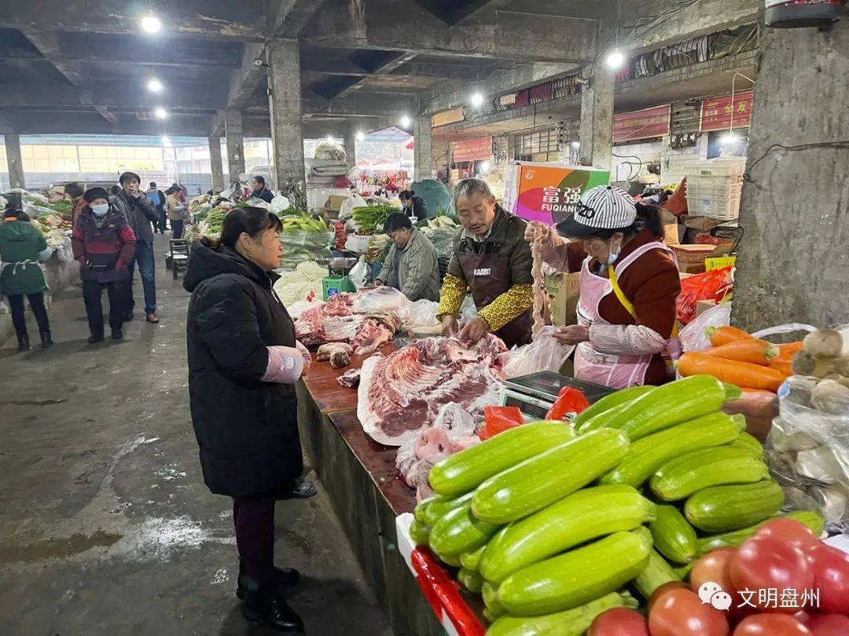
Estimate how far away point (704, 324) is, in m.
2.834
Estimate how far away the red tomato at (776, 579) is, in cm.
101.8
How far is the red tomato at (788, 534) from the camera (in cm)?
110.3
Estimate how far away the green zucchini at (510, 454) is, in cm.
137.0
